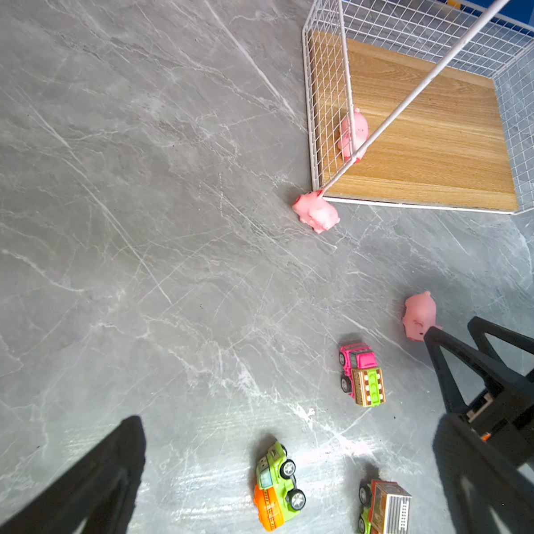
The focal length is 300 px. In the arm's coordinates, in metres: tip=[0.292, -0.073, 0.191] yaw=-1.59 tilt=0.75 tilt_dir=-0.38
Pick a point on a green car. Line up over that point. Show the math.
Green car: at (281, 501)
Where the gripper would land: (223, 373)
Error right in the picture ≈ 0.046 m
Error up in the picture ≈ -0.089 m
Picture right, in the arm's axes = (cos(yaw), sin(yaw)) = (cos(-1.59), sin(-1.59)) = (-0.019, -1.000)
Picture up, in the arm's axes = (-sin(yaw), cos(yaw)) = (1.000, -0.019)
Move = error right * picture right + error up * picture up = 0.046 * (-0.019, -1.000) + (-0.089) * (1.000, -0.019) = (-0.090, -0.044) m
New position = tip + move = (0.292, -0.073) + (-0.090, -0.044) = (0.202, -0.117) m
Distance to move = sqrt((-0.090)^2 + (-0.044)^2) = 0.100 m
Lined up to begin with (within 0.02 m)? 0.100 >= 0.02, so no
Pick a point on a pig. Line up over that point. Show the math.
Pig: at (316, 212)
Where the gripper would land: (223, 373)
Error right in the picture ≈ 0.076 m
Error up in the picture ≈ 0.135 m
Picture right, in the arm's axes = (cos(yaw), sin(yaw)) = (cos(-1.59), sin(-1.59)) = (-0.019, -1.000)
Picture up, in the arm's axes = (-sin(yaw), cos(yaw)) = (1.000, -0.019)
Move = error right * picture right + error up * picture up = 0.076 * (-0.019, -1.000) + 0.135 * (1.000, -0.019) = (0.134, -0.079) m
New position = tip + move = (0.292, -0.073) + (0.134, -0.079) = (0.426, -0.152) m
Distance to move = sqrt(0.134^2 + (-0.079)^2) = 0.156 m
Lined up to begin with (within 0.02 m)? 0.156 >= 0.02, so no
